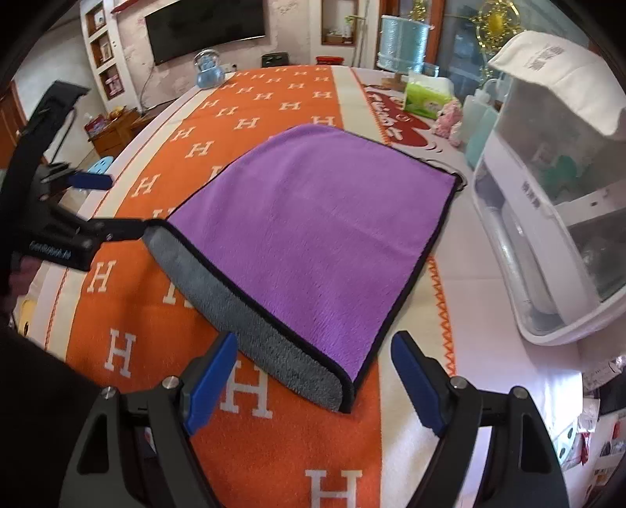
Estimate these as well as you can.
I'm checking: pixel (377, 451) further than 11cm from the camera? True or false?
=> true
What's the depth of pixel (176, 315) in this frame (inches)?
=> Estimated at 8.0in.
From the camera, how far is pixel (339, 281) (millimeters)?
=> It's 215mm away.
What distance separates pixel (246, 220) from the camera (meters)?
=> Pixel (246, 220) sits about 0.254m away.
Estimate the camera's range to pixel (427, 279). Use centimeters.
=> 22.1cm from the camera.
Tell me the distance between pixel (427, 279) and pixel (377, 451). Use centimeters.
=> About 16.7cm.
